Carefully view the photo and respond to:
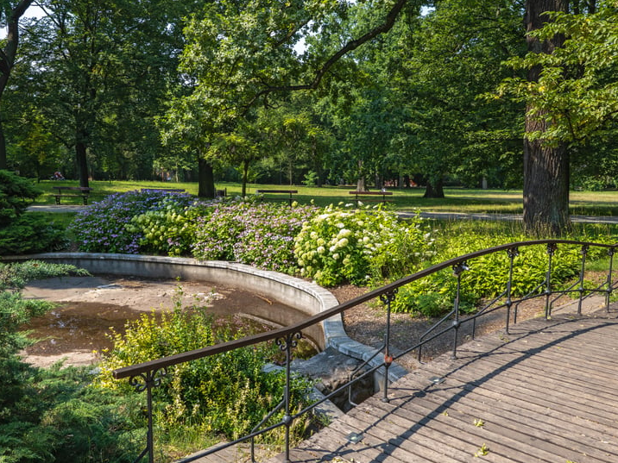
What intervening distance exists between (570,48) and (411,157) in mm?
16644

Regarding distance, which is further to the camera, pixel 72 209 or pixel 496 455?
pixel 72 209

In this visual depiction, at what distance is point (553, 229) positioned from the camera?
414 inches

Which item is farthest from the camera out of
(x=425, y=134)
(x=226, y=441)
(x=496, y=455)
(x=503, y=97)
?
(x=425, y=134)

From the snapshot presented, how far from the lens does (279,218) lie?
10.9 metres

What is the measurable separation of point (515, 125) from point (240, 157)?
35.3 ft

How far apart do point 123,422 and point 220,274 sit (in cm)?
708

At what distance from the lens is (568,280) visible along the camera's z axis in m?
8.50

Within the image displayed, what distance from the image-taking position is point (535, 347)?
5339mm

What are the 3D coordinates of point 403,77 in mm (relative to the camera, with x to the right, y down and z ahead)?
(4041, -6675, 20116)

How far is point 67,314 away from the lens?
8062mm

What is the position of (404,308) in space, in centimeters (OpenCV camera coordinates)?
(152, 124, 743)

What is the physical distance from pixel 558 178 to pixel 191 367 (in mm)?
9293

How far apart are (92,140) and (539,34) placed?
22067 millimetres

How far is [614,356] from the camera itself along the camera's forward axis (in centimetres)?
519

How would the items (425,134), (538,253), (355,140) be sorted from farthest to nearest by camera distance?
(355,140)
(425,134)
(538,253)

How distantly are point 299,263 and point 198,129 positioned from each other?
501 centimetres

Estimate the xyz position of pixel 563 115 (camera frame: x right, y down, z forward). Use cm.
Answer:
(443, -203, 836)

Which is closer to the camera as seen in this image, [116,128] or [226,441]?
[226,441]

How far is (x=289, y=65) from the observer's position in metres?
12.0

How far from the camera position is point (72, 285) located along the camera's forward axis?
996cm

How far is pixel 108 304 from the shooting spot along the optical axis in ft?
28.4
